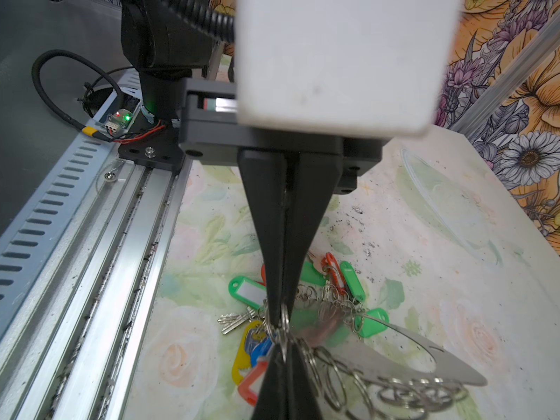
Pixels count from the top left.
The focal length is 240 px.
the spot at x=173, y=319 depth estimate (m) ... 0.20
Euclidean distance the spot at x=95, y=158 to the yellow tag at x=242, y=355 (m) ... 0.26
camera range to the yellow tag at x=242, y=355 (m) ... 0.20
depth to the spot at x=8, y=101 (m) ... 0.29
closer to viewer the spot at x=221, y=255 vs the spot at x=67, y=345 ... spot at x=67, y=345
the spot at x=57, y=185 depth value (m) ... 0.25
the spot at x=39, y=130 observed depth (m) ... 0.28
